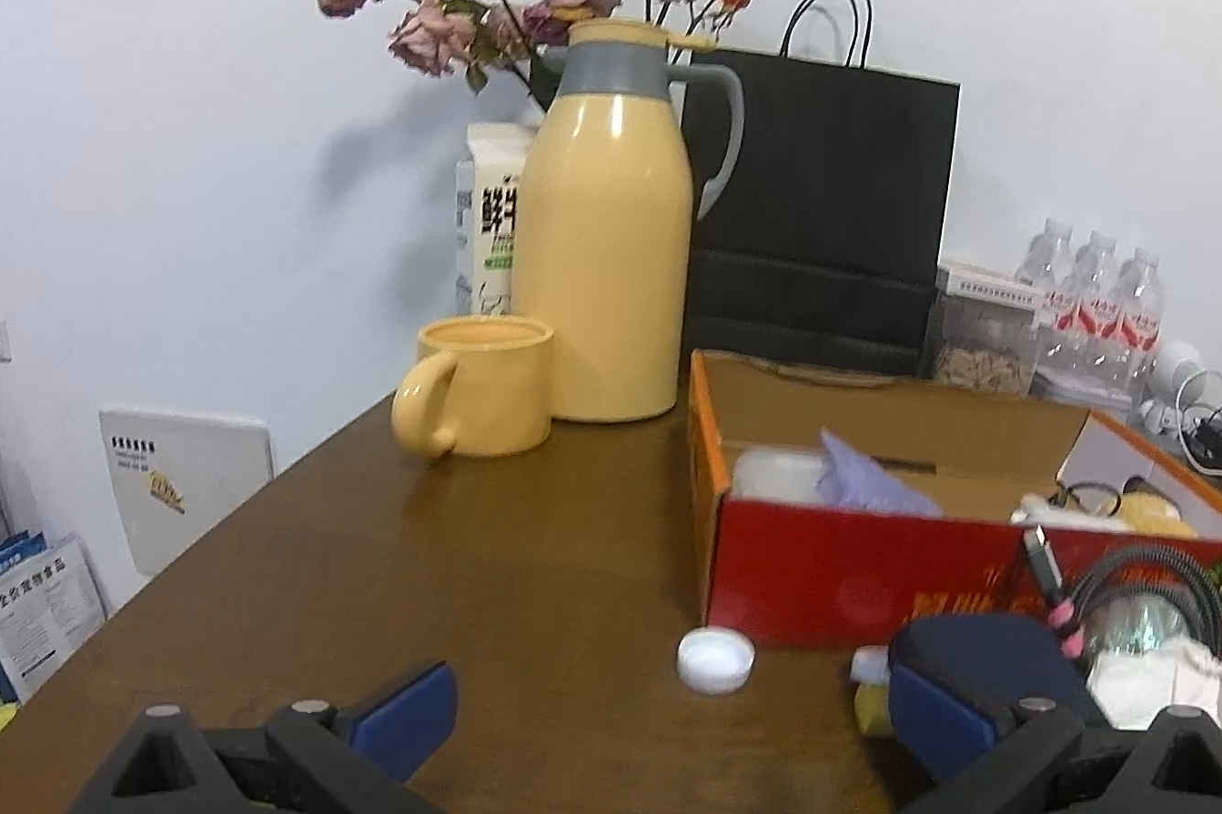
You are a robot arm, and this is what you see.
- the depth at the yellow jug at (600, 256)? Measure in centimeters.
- It's roughly 46.4 centimeters from the lens.
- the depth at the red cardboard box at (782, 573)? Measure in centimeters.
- It's roughly 26.8 centimeters from the lens.
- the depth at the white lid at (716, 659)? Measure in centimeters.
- It's roughly 26.1 centimeters from the lens.
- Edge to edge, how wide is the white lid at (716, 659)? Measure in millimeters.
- It measures about 30 millimeters.
